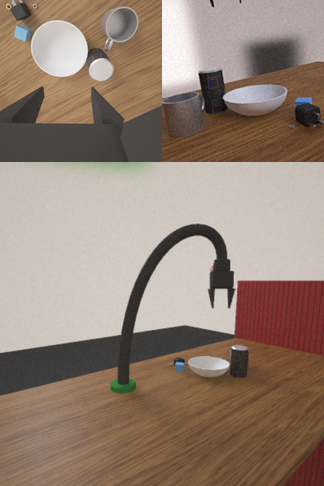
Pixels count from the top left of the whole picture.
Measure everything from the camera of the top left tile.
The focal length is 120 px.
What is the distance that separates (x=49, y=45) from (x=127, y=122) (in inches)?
70.89

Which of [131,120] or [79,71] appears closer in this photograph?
[79,71]

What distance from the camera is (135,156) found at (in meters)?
2.232

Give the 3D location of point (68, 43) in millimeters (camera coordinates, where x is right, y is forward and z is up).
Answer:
(-42, 399, 124)

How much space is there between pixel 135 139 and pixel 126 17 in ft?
7.035

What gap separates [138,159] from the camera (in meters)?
2.272

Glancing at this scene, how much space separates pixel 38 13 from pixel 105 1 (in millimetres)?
197

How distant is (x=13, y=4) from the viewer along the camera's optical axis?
0.341m

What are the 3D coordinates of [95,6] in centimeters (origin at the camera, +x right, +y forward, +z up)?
(4.2, 35.6, 21.7)

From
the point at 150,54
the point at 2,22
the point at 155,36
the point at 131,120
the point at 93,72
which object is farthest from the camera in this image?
the point at 131,120

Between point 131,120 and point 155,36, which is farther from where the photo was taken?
point 131,120

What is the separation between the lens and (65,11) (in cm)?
36.1

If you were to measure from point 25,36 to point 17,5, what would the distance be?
3.11 inches

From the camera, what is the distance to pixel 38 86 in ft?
1.565

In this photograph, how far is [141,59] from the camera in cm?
43.5

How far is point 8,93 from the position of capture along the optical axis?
0.489 m

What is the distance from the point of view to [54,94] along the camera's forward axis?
497mm
